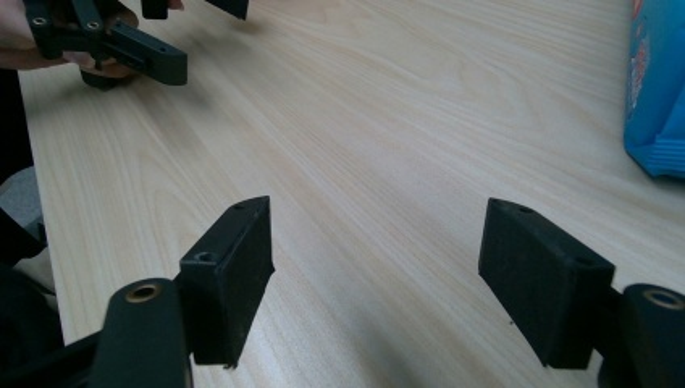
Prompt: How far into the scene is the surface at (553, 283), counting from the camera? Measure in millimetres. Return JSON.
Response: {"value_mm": 70}

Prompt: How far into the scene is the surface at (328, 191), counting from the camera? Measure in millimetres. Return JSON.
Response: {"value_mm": 175}

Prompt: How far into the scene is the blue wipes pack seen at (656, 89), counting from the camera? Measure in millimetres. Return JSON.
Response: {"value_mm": 125}

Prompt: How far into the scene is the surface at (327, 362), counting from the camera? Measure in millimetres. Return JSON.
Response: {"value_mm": 130}

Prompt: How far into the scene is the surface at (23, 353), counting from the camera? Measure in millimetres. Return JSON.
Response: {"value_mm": 215}

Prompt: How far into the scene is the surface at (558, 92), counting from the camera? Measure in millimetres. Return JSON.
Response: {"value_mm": 175}

